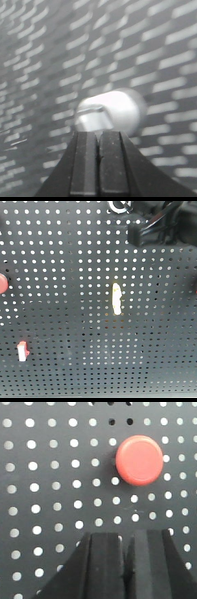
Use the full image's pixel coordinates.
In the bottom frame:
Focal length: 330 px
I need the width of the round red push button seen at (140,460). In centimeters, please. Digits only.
3.8

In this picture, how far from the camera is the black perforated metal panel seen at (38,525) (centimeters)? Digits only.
24.8

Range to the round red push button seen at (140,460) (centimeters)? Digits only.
25.1

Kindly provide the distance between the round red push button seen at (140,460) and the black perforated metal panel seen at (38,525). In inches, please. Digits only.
3.5

